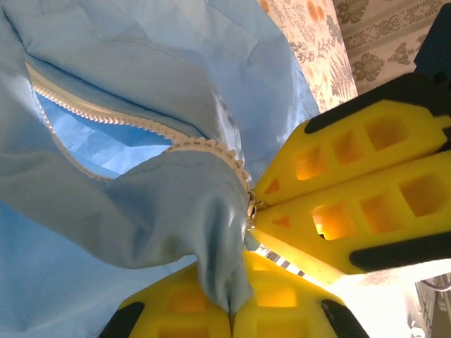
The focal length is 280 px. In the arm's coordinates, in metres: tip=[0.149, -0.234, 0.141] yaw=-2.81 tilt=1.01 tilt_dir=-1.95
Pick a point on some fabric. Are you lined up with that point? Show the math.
Fabric: pixel (171, 220)
Where the gripper would land if lowered vertically: (233, 269)
Error right in the picture ~ -0.032 m
Error up in the picture ~ 0.015 m
Picture right, in the arm's axes = (cos(yaw), sin(yaw)) = (cos(-2.81), sin(-2.81)) = (-0.946, -0.326)
Picture up, in the arm's axes = (-sin(yaw), cos(yaw)) = (0.326, -0.946)
Move = error right * picture right + error up * picture up = -0.032 * (-0.946, -0.326) + 0.015 * (0.326, -0.946) = (0.035, -0.004) m
Goal = tip + move = (0.149, -0.234) + (0.035, -0.004) = (0.184, -0.238) m
Distance to move = sqrt(0.035**2 + (-0.004)**2) = 0.035 m
Lined up (within 0.02 m)? 0.035 >= 0.02, so no
